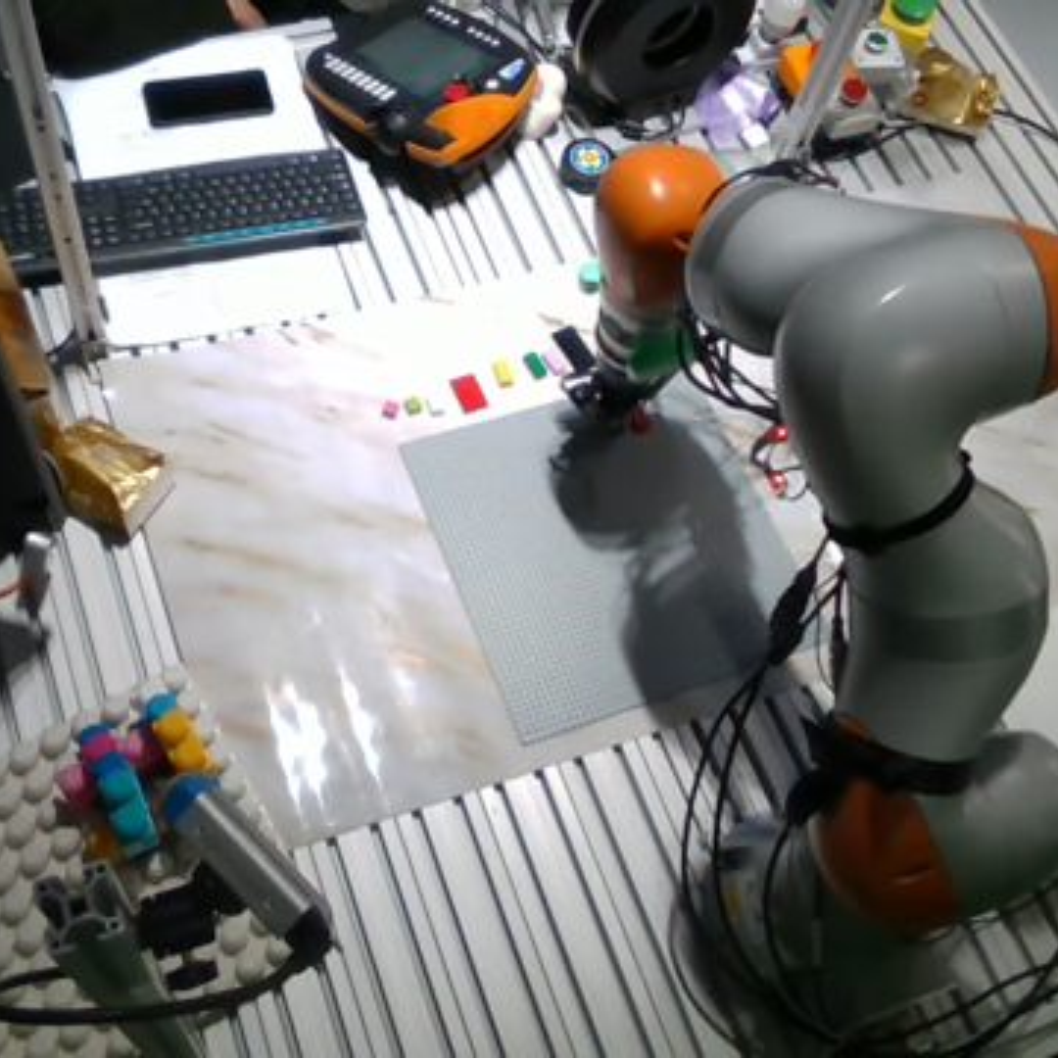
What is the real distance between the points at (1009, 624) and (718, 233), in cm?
36.4
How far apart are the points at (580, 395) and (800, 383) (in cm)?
62.7
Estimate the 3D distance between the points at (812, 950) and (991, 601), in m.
0.417
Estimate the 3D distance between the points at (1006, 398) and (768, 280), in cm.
20.8
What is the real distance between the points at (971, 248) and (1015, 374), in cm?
8.4
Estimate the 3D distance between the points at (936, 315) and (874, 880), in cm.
40.3
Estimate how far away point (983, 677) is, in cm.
90.6
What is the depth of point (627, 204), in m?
1.160
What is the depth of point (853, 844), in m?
0.952
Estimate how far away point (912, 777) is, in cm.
92.8
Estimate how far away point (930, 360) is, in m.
0.818
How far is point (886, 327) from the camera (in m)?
0.817
